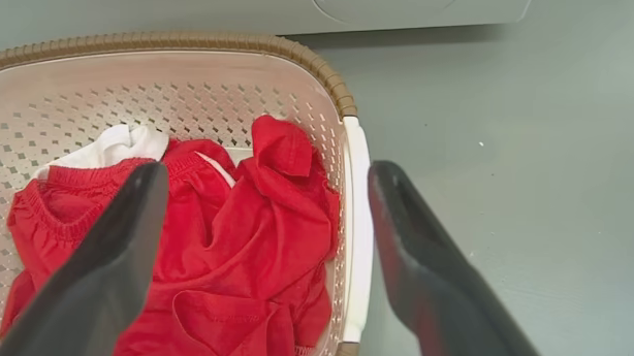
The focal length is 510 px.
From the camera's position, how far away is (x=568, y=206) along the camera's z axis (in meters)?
0.38

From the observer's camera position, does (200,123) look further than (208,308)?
Yes

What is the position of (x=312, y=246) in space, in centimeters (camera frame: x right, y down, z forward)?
(-0.3, 4.6, 34.0)

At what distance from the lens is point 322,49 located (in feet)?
1.50

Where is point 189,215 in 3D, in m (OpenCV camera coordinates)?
(-0.088, 0.026, 0.347)

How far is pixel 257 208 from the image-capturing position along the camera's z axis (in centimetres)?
35.6

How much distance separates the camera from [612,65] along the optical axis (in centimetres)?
41.1

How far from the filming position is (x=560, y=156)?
0.40 m

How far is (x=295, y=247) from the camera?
34.1 centimetres

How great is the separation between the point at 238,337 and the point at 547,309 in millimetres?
215

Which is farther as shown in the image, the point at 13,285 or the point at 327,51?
the point at 327,51

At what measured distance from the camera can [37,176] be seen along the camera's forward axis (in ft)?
1.25

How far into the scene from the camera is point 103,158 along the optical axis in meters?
0.39

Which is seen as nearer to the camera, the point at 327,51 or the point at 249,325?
the point at 249,325

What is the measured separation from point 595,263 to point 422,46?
216 millimetres

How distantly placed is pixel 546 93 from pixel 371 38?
0.496 ft

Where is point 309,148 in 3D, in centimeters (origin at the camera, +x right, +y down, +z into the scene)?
(-0.5, -2.1, 35.8)

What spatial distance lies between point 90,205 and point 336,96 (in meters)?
0.20

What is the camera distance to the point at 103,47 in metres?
0.33

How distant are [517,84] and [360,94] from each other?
0.13 meters

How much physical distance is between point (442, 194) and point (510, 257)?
0.07 meters
